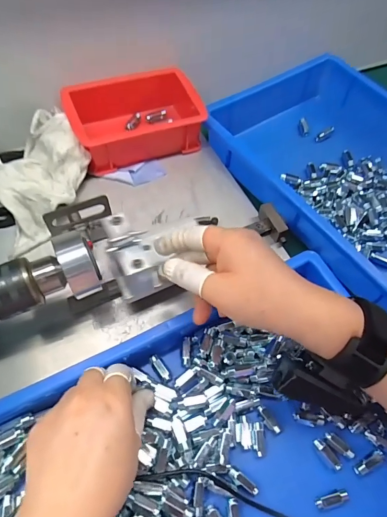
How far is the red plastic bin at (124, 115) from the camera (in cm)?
44.7
